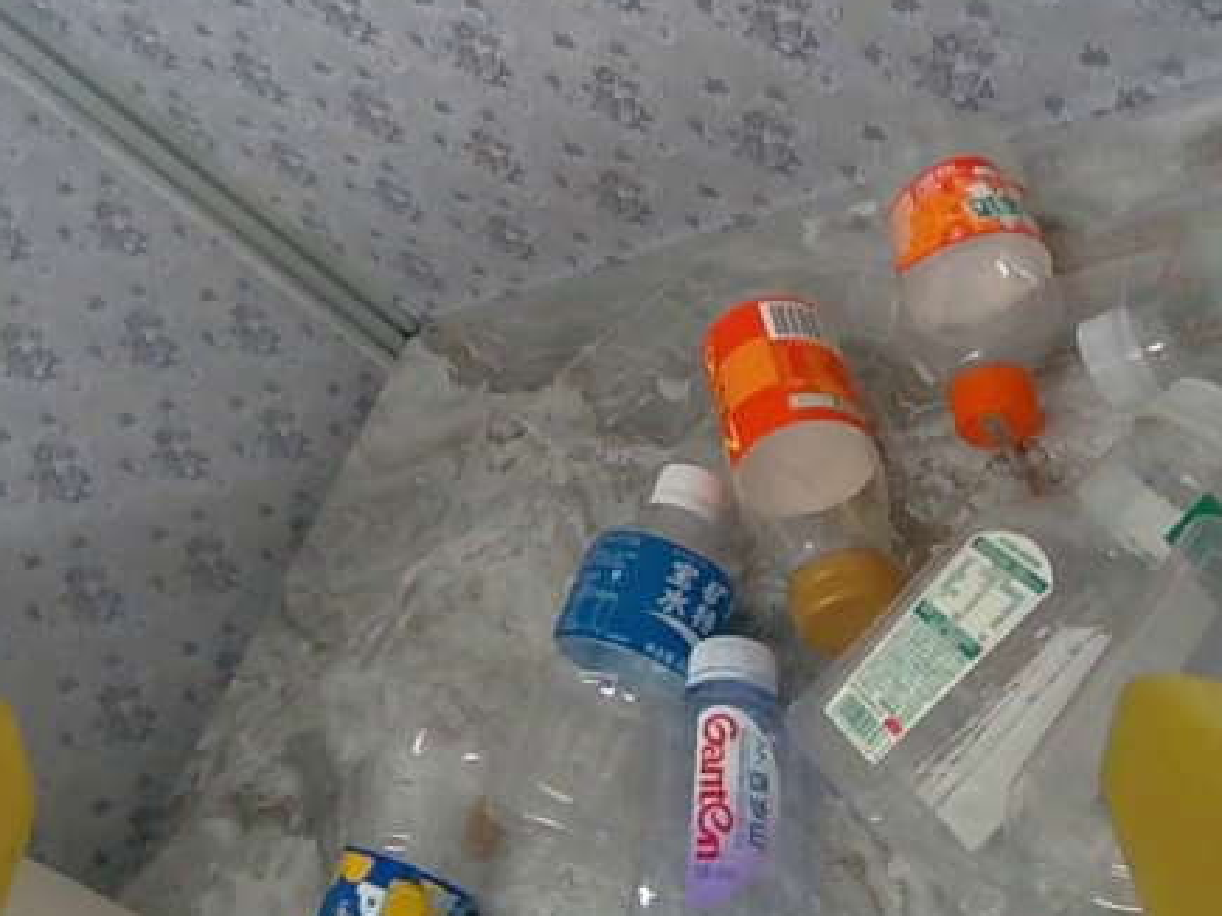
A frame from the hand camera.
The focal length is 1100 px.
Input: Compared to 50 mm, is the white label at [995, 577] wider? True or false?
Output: false
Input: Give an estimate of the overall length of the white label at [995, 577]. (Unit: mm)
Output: 77 mm.
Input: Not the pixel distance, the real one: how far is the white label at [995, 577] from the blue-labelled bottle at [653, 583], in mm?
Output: Around 144 mm, point to point.
